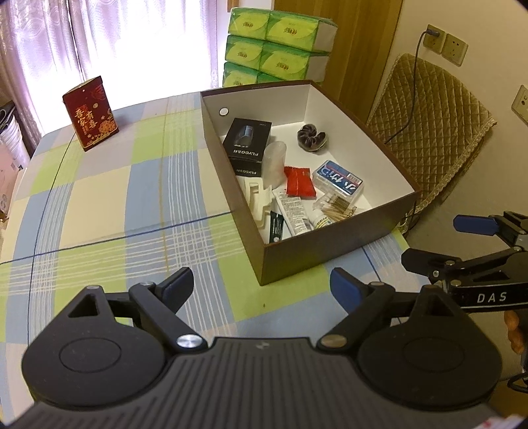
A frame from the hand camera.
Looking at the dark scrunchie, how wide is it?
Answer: Approx. 2.5 in.
